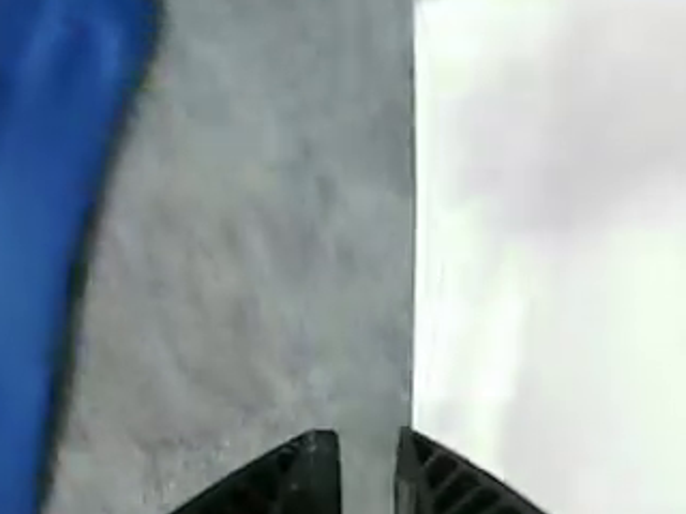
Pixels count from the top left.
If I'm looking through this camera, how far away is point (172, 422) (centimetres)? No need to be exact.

19 cm

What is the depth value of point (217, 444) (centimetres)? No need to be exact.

19 cm

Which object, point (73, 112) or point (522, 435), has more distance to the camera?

point (522, 435)

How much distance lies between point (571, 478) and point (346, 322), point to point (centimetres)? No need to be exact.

6 cm

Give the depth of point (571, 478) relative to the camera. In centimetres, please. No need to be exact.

19 cm

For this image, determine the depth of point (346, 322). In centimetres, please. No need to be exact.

18 cm

